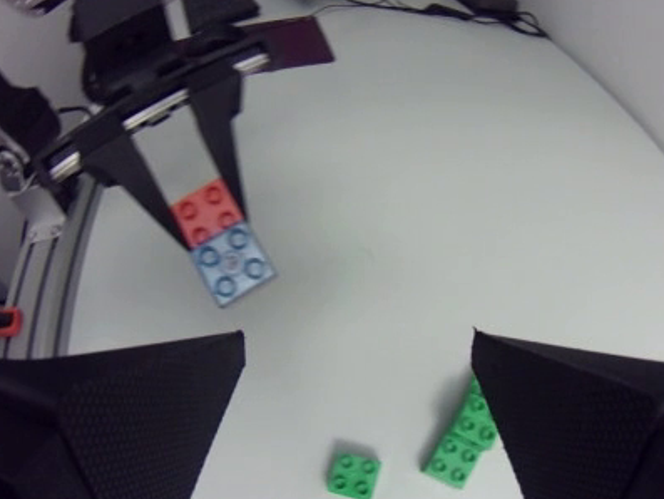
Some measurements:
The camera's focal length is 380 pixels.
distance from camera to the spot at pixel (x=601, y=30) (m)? 0.524 m
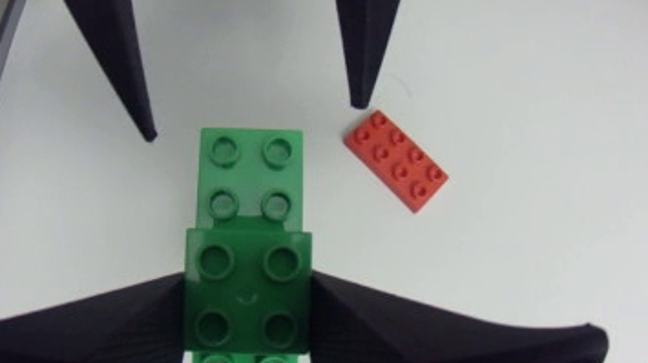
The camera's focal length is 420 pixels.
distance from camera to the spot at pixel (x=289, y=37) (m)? 0.290 m
